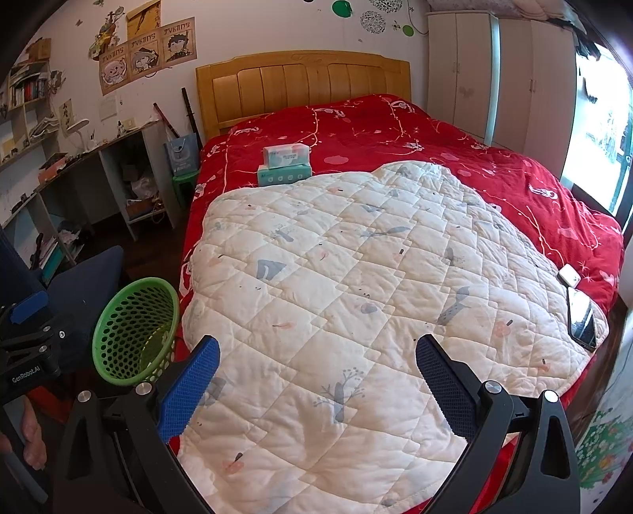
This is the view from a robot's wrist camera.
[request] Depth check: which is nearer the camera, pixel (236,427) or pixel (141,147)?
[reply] Pixel (236,427)
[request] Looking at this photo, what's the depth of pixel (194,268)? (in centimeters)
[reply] 40.7 centimetres
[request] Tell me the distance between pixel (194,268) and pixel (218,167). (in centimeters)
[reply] 76.1 centimetres
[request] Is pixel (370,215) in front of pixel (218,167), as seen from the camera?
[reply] Yes
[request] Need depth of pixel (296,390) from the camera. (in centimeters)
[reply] 22.8 centimetres
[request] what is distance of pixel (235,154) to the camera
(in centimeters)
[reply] 88.3 centimetres
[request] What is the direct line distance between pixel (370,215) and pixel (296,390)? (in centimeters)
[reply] 38.0 centimetres
